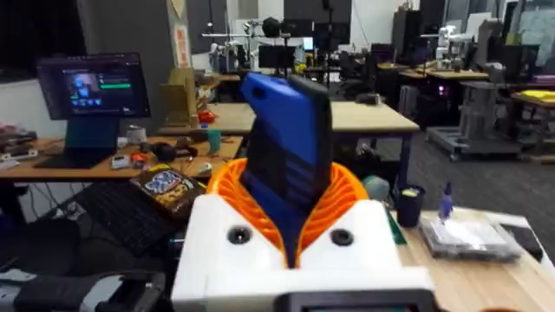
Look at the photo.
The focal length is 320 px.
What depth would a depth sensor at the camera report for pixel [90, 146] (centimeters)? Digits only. 176
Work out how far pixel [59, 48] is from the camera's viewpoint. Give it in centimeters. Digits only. 257
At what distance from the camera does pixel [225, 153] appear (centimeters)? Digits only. 170
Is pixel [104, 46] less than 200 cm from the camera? No
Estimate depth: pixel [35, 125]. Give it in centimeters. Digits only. 224
